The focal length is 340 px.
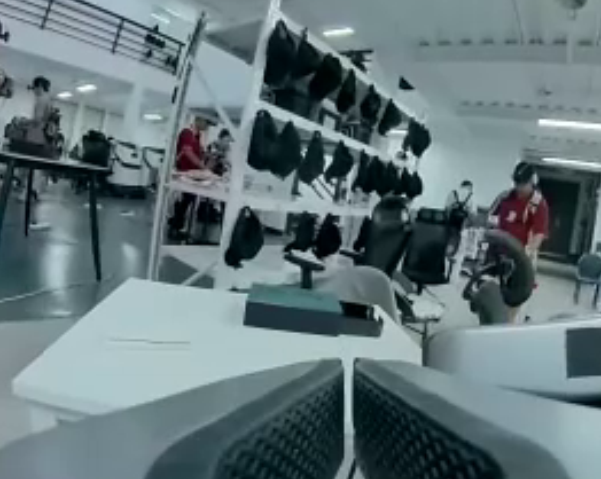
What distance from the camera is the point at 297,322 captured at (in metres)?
0.877

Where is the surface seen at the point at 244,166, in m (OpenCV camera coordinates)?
(-0.242, -0.307, 1.447)

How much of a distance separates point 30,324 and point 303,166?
154.7cm

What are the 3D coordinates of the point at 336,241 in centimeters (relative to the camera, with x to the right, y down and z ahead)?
(20.1, 1.6, 197.2)

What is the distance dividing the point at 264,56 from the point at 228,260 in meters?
0.891

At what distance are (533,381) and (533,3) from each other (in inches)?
124.19

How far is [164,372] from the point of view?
2.058 ft

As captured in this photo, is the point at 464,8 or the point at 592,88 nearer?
the point at 464,8

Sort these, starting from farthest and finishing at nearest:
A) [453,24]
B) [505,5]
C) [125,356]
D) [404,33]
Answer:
[404,33]
[453,24]
[505,5]
[125,356]

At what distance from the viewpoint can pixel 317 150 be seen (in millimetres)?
1717

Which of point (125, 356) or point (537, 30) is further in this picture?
point (537, 30)

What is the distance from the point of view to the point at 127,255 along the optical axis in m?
2.901

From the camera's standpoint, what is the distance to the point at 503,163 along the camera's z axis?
4084mm

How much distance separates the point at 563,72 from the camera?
281.5cm

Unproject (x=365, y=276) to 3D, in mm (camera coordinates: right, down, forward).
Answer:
(310, 180, 1649)

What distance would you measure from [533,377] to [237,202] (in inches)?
55.07

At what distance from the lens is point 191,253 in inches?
75.01

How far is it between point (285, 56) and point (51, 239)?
8.726ft

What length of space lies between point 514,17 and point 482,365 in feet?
10.932

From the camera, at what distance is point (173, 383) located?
23.65 inches

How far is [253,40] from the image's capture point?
167.8cm

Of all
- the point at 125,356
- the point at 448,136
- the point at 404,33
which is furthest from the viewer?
the point at 448,136

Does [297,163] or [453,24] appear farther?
[453,24]
